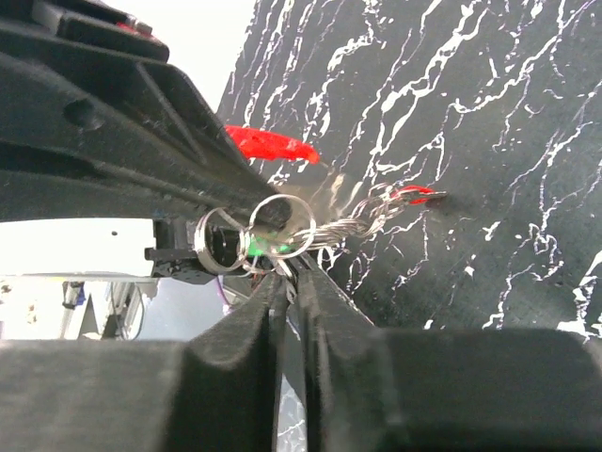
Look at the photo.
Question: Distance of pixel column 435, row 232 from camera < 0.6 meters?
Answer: yes

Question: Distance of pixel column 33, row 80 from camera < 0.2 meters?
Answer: yes

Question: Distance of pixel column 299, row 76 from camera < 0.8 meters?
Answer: yes

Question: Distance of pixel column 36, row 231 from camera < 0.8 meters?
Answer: yes

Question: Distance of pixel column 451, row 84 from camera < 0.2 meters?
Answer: no

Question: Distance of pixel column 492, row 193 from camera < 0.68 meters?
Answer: yes

